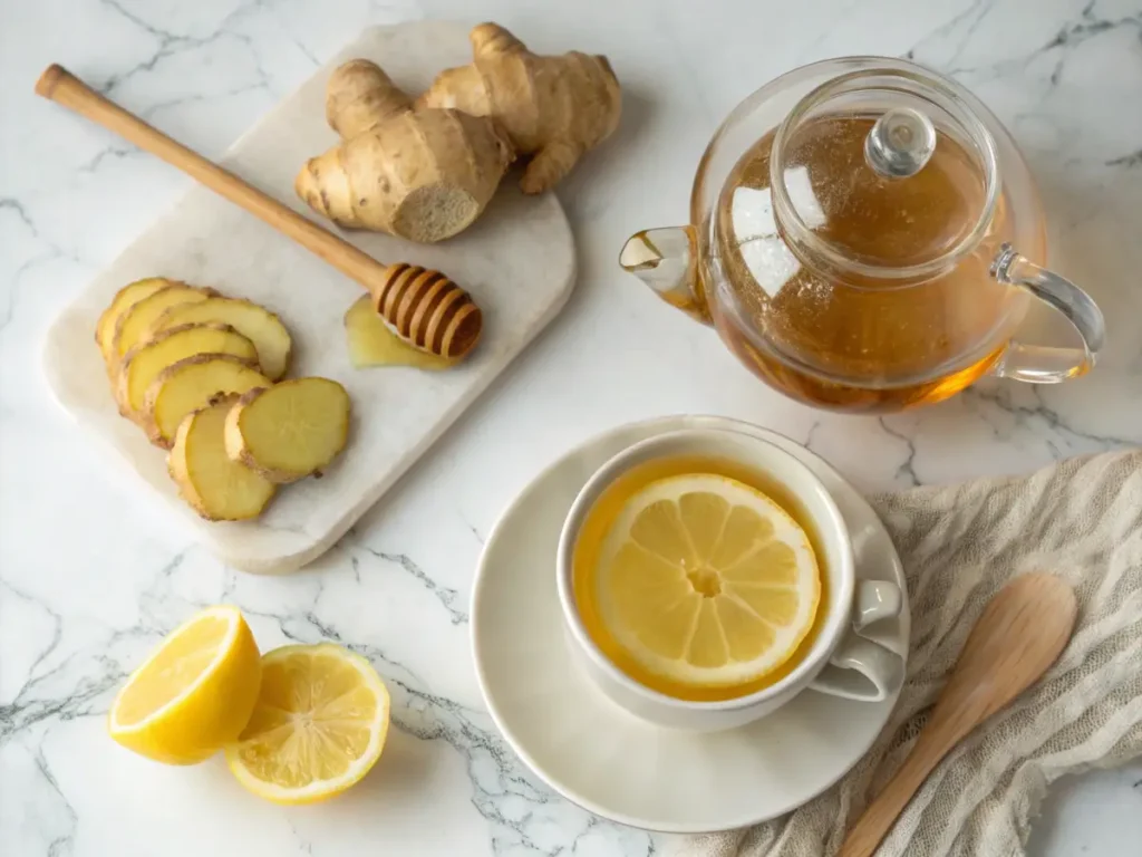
How far off is the teapot lid from whoever took this picture? Round it. Say it as you would aloud. Twenty-four inches
Range to the white ceramic teacup? Round it. Say it as you would aloud. Twenty-three inches
Report the depth value at the wooden honey dipper. Round it. Say it as you would aloud. Twenty-eight inches
At what distance from the camera does the glass teapot appear? Round it. Say it as you would aloud. Twenty-four inches
How far does the white saucer lie from the point of view of this shot? Round it. Say it as you would aloud. Twenty-five inches
Guess how far the spot at [152, 484] is from the lens. Round it. Say it as you would aloud. Twenty-eight inches
At what distance from the camera does the spot at [274, 626] appear? Round it. Say it as you would aloud. Twenty-eight inches
Please report the distance between the lens and the spot at [738, 310]. Round it. Say it as you would aloud. Twenty-five inches
